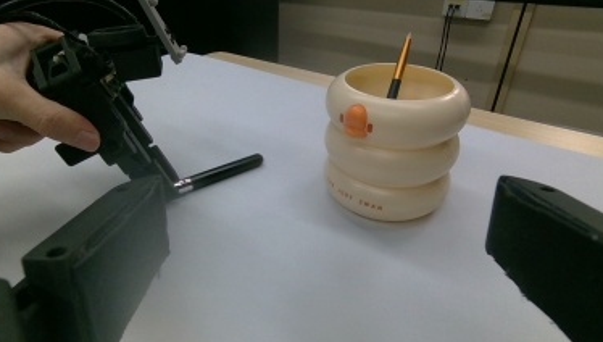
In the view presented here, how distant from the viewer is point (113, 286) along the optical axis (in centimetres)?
6.7

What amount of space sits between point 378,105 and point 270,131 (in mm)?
197

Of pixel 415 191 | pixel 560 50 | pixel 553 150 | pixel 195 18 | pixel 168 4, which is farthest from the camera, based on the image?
pixel 560 50

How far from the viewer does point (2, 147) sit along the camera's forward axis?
229mm

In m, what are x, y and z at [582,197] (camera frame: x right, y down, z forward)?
(0.238, 0.022, 0.299)

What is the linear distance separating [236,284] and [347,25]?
1.530 meters

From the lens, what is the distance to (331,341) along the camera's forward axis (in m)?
0.194

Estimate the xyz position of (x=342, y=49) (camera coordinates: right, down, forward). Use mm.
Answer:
(191, -566, 1618)

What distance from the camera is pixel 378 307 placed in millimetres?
212

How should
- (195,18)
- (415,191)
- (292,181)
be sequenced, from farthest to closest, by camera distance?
(195,18) → (292,181) → (415,191)

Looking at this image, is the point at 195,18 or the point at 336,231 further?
the point at 195,18

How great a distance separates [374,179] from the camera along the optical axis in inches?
9.78

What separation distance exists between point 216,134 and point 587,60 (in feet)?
4.416

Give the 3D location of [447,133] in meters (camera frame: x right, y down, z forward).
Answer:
(0.095, -0.025, 0.230)

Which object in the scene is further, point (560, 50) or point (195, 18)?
point (560, 50)

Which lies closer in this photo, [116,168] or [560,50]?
[116,168]

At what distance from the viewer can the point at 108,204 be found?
7.3cm

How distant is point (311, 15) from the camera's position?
1.625m

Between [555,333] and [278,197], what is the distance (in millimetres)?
203

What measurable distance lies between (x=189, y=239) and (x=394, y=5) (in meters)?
1.429

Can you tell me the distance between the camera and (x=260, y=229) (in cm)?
26.8

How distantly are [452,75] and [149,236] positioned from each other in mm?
1531

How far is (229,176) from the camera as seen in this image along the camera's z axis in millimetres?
323
